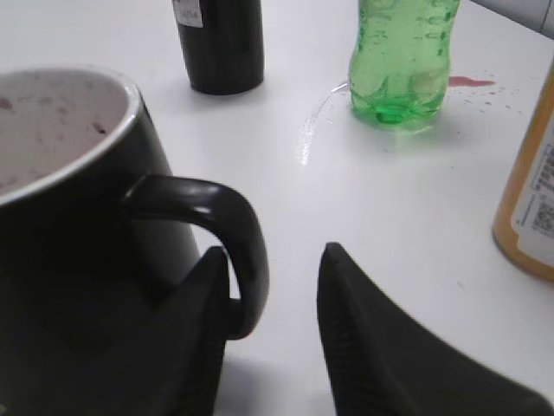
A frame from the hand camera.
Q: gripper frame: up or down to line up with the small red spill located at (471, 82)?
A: Up.
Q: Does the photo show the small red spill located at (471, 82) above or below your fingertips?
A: Above.
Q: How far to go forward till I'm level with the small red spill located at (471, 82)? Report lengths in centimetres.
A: 19.0 cm.
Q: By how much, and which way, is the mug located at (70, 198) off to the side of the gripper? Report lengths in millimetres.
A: 44 mm left.
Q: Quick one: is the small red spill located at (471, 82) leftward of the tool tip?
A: No.
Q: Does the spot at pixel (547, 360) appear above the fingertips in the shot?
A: No.
